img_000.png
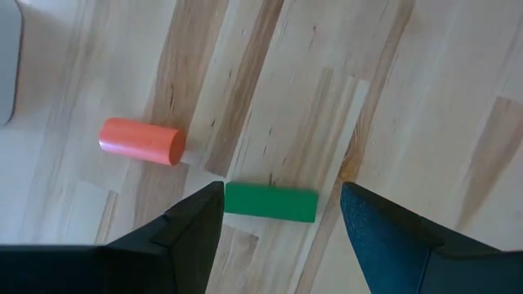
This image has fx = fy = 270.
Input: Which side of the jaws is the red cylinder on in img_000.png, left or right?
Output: left
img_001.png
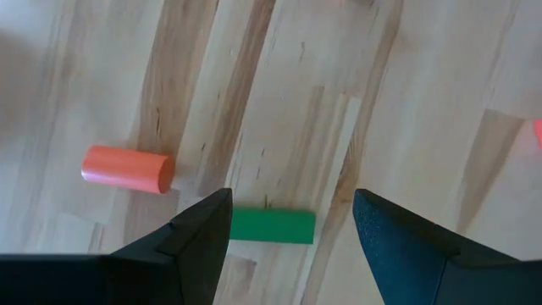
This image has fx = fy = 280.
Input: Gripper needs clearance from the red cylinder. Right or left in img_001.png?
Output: right
